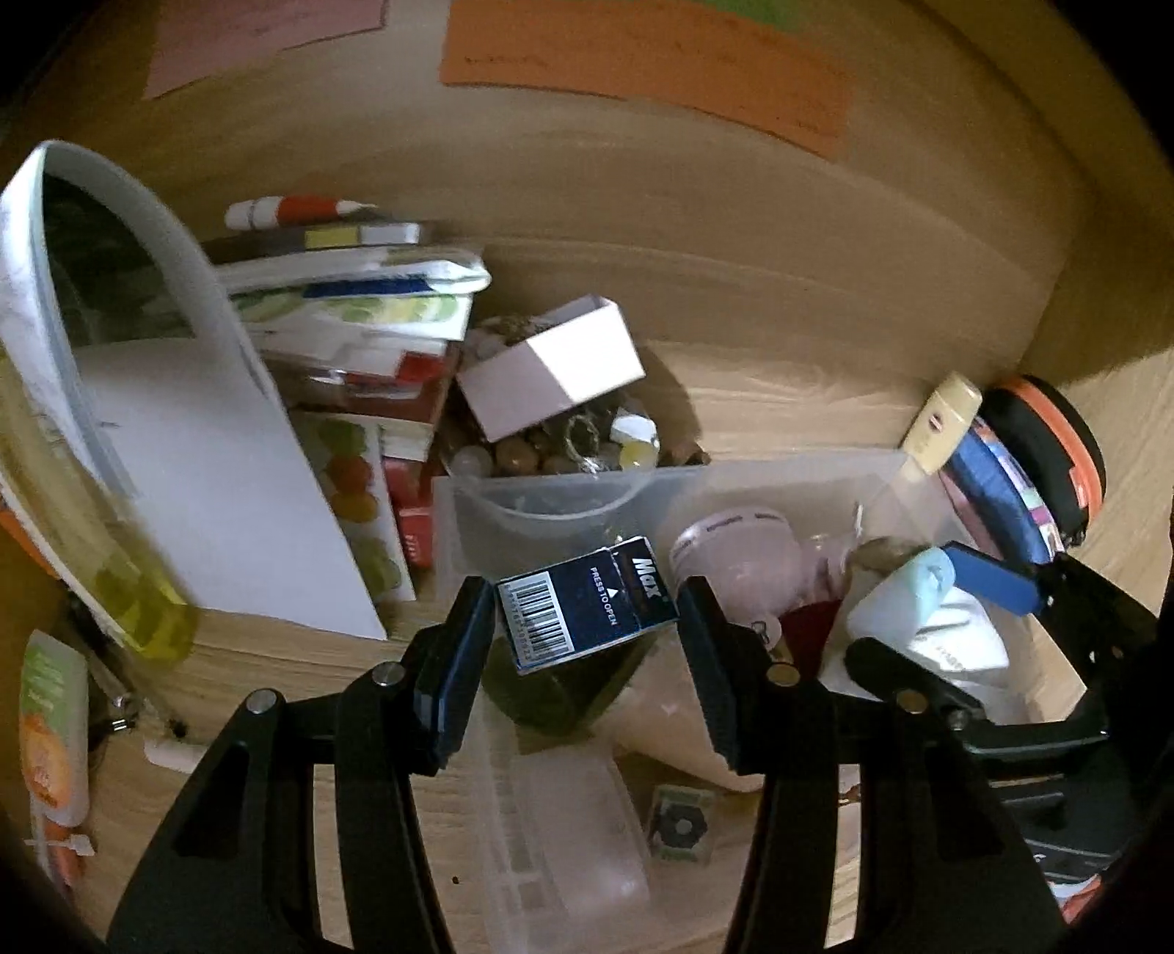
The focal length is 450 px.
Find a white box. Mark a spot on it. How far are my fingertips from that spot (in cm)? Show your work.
Where the fingertips would meet: at (589, 598), depth ≈ 13.1 cm
White box: at (550, 360), depth ≈ 17.6 cm
Forward = object depth - fingertip depth = 17.6 - 13.1 = 4.5 cm
Right of the fingertips ≈ -1.5 cm
Down from the fingertips ≈ -8.2 cm
Total distance = sqrt(forward^2 + right^2 + down^2) = sqrt(4.5^2 + (-1.5)^2 + (-8.2)^2) = 9.5 cm
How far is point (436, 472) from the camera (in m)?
0.18
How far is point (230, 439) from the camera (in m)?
0.10
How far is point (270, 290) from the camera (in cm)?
11.6
